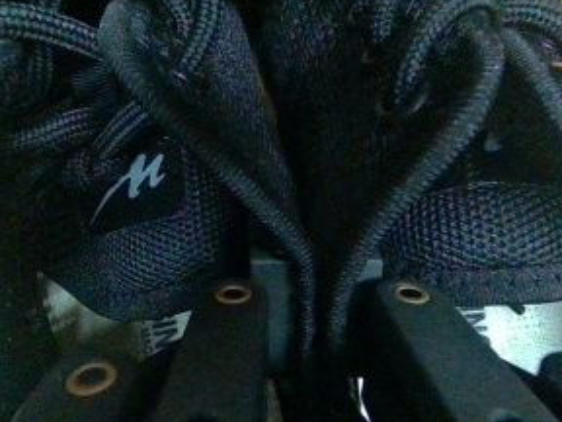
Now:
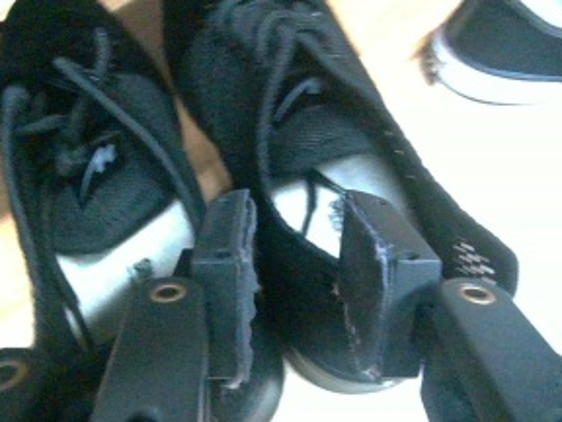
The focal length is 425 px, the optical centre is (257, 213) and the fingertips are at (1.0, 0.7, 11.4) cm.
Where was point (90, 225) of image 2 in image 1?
[98, 272]
